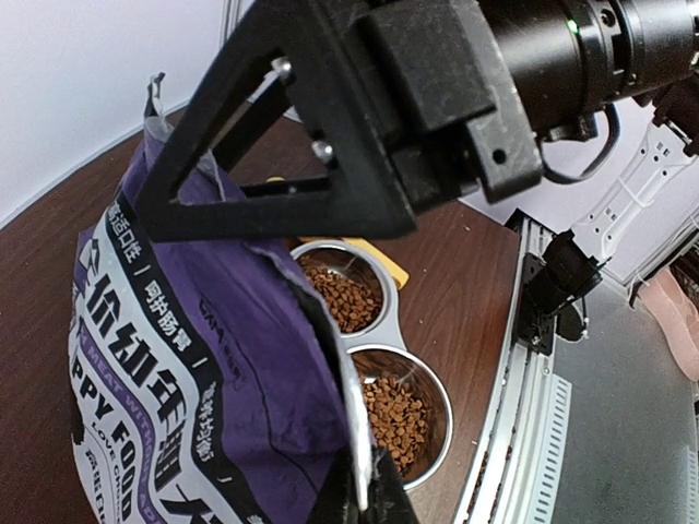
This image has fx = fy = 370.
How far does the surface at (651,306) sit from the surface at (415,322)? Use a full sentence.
Measured point to point, the surface at (415,322) and the surface at (651,306) are 59.5 centimeters apart.
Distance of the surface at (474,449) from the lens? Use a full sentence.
The distance from the camera to the surface at (474,449) comes out to 37.2 centimeters.
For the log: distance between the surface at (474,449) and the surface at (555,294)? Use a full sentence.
The distance of the surface at (474,449) from the surface at (555,294) is about 25.7 centimeters.
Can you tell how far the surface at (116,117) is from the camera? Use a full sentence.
Looking through the camera, the surface at (116,117) is about 51.6 centimeters away.
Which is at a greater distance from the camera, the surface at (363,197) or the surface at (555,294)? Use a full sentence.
When the surface at (363,197) and the surface at (555,294) are compared by camera distance, the farther is the surface at (555,294).
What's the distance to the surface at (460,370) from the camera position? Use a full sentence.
From the viewpoint of this photo, the surface at (460,370) is 43.4 centimeters away.
